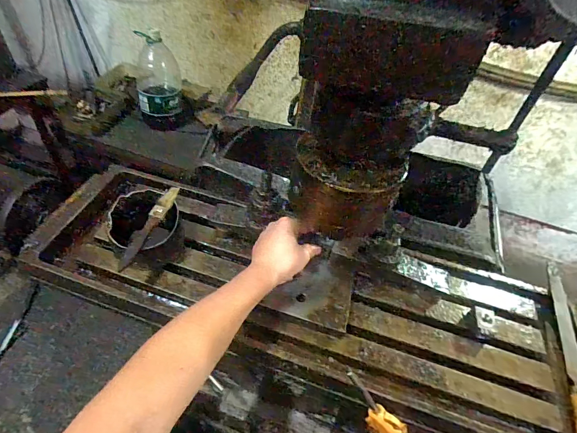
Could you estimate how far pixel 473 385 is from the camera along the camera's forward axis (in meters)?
0.45

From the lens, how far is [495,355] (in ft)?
1.61

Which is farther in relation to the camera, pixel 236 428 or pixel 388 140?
pixel 236 428

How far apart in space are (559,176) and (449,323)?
4.760 ft

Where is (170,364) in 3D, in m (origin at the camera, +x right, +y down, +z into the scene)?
(-0.095, 0.119, 0.273)

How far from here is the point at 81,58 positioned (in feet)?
6.24

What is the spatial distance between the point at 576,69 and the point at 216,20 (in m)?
1.42

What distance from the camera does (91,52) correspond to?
1.92 meters

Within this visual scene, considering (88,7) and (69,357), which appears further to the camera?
(88,7)

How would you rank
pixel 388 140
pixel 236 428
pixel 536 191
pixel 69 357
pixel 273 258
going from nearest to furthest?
1. pixel 388 140
2. pixel 273 258
3. pixel 69 357
4. pixel 236 428
5. pixel 536 191

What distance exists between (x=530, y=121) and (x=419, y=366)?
1.42 m

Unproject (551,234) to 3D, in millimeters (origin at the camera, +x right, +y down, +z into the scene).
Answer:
(1241, 85, 1813)

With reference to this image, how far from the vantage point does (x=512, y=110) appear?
1.45 m

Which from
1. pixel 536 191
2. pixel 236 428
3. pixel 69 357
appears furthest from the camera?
pixel 536 191

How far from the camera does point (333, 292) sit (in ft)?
1.60

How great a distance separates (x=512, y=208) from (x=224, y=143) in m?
1.60

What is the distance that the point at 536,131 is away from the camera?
1.52 meters

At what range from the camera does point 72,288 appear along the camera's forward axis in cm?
48.1

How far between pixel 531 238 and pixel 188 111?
1721mm

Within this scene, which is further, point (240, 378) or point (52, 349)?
point (240, 378)

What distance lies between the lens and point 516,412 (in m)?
0.44

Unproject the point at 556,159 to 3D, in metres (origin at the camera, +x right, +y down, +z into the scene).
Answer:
(1.082, -0.232, 1.557)

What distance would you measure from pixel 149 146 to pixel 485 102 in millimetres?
1500
